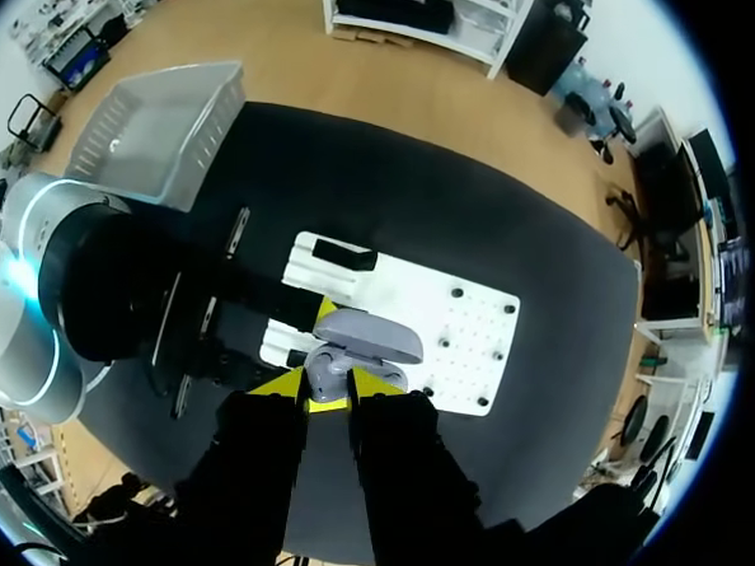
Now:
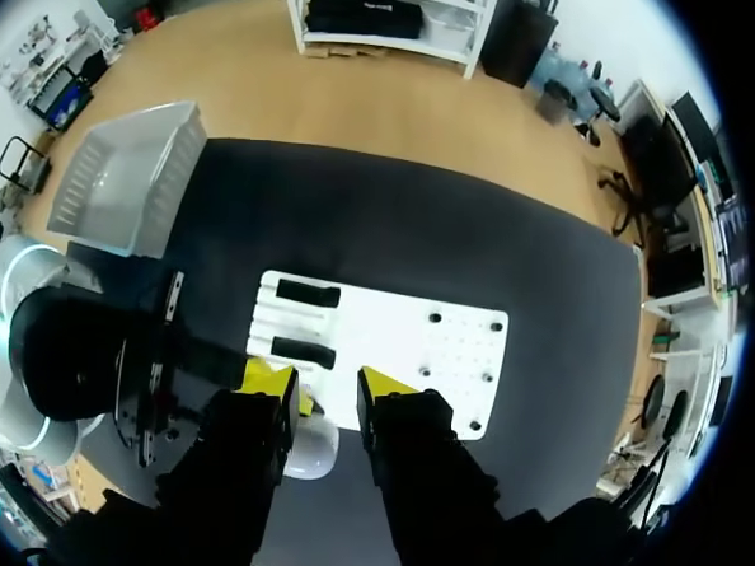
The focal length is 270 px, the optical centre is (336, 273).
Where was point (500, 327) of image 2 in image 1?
[512, 310]
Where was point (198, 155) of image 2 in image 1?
[236, 116]
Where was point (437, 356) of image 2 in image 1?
[456, 330]
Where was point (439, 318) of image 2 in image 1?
[461, 293]
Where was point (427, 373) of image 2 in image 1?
[446, 344]
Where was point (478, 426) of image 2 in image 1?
[485, 402]
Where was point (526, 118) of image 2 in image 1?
[544, 126]
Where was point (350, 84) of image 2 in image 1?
[375, 69]
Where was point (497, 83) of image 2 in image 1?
[519, 88]
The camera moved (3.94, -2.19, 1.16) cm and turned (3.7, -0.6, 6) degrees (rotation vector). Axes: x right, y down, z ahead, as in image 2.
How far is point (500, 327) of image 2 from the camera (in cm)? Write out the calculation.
In image 1: (512, 310)
Lens distortion: too large to triangulate
Estimated depth ≈ 26.8 cm
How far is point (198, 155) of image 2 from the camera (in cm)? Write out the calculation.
In image 1: (236, 116)
Lens distortion: too large to triangulate
Estimated depth ≈ 35.6 cm
